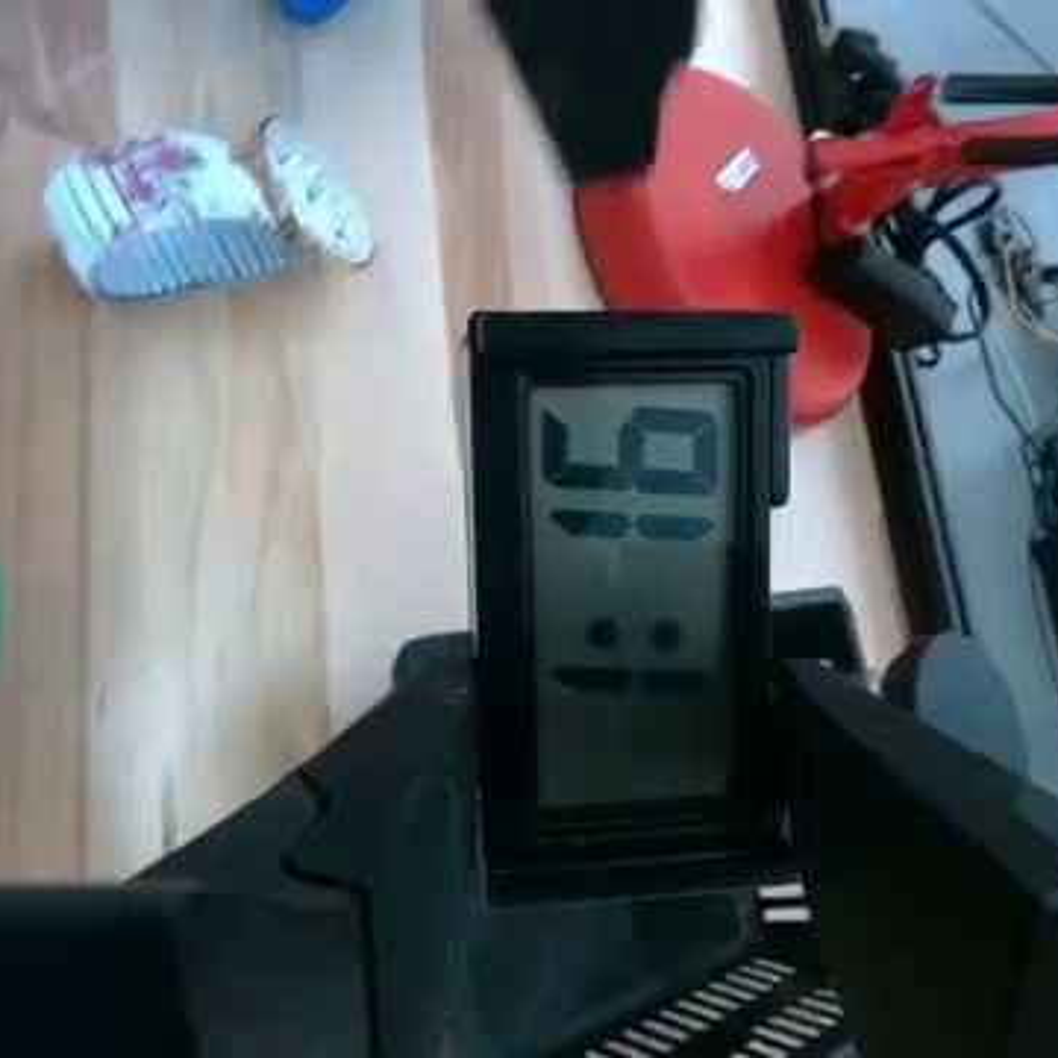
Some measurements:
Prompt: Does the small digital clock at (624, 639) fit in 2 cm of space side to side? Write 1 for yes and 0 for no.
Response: 0

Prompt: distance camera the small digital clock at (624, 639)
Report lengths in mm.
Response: roughly 101 mm

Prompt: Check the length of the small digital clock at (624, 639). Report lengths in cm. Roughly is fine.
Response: roughly 6 cm

